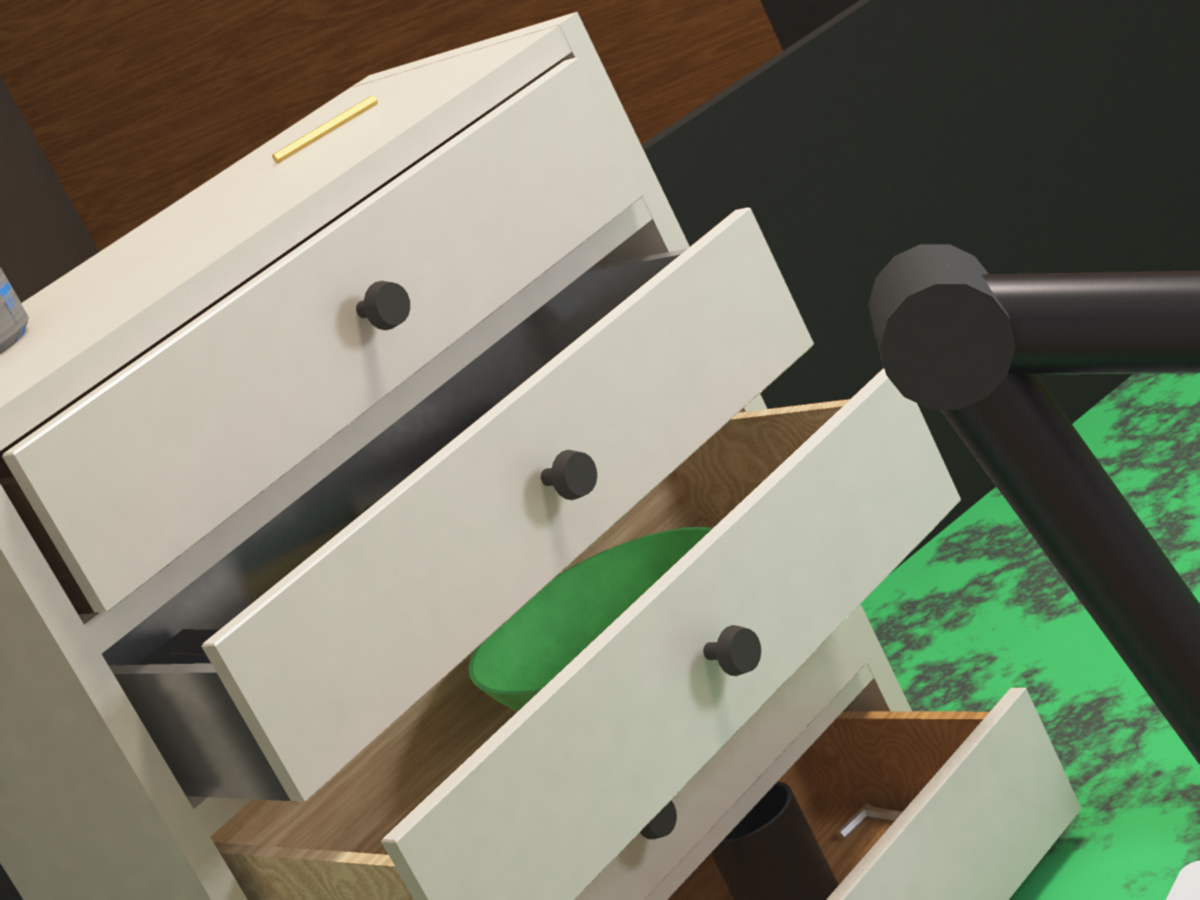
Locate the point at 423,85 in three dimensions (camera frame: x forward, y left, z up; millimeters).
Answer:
(1563, 110, 227)

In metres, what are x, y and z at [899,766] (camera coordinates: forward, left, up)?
(1.686, -0.202, -0.213)

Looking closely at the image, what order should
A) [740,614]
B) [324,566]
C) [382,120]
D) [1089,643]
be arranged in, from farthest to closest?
[1089,643]
[382,120]
[740,614]
[324,566]

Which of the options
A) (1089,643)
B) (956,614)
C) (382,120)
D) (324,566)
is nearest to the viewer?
(324,566)

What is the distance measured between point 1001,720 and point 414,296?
45.9cm

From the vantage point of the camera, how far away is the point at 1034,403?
3.241 ft

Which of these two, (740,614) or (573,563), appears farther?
(573,563)

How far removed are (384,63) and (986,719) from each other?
2956 mm

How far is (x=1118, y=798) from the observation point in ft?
5.380

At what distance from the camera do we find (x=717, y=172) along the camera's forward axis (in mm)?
2007

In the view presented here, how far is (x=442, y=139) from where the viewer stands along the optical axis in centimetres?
146.6

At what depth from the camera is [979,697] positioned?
1849mm

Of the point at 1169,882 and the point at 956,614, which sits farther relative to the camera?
the point at 956,614

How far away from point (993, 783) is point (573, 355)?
397 mm

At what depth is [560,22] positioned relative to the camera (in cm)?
153.9

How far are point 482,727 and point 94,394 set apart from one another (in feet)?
1.221

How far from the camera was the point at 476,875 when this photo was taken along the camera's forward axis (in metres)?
1.251

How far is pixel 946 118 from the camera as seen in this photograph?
2137 mm

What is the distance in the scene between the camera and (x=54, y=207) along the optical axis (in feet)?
15.107

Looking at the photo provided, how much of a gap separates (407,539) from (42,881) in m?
0.330

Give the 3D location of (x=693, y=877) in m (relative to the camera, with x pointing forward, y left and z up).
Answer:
(1.671, -0.062, -0.285)

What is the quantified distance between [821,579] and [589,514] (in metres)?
0.144

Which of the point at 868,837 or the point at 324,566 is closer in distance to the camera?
the point at 324,566
